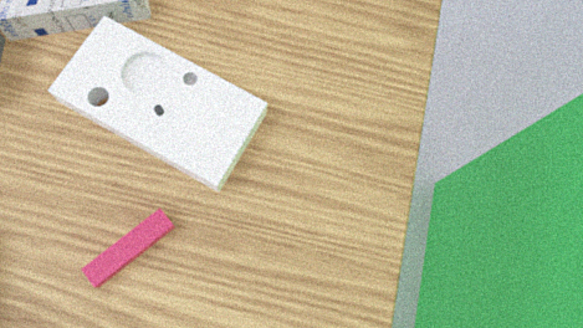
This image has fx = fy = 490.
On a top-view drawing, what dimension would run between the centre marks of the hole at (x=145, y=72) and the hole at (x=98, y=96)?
37 millimetres
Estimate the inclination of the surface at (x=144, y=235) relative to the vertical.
89 deg
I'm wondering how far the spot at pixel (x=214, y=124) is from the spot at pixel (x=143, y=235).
90 millimetres
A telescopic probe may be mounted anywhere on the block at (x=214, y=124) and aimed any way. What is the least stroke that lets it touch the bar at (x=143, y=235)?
31 millimetres
